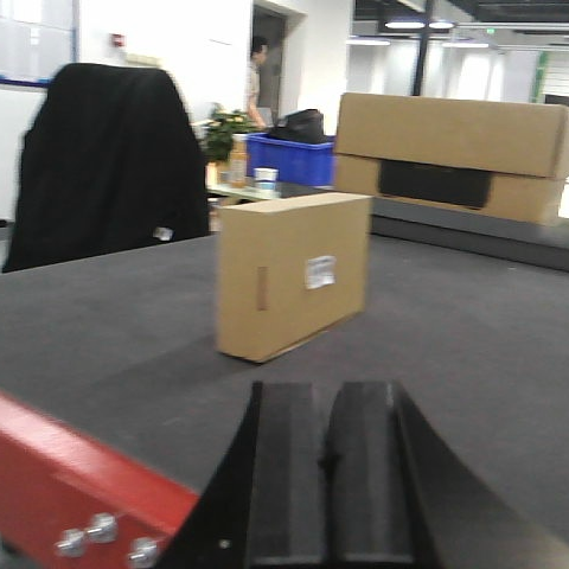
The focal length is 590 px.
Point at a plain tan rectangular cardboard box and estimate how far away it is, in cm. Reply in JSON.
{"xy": [291, 274], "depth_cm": 56.4}
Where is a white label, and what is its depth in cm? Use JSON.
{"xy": [320, 272], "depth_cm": 61.0}
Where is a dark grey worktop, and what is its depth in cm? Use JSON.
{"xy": [517, 344], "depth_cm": 67.7}
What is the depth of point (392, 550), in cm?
7.8
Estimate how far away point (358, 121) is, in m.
1.182
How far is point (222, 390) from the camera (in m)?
0.518
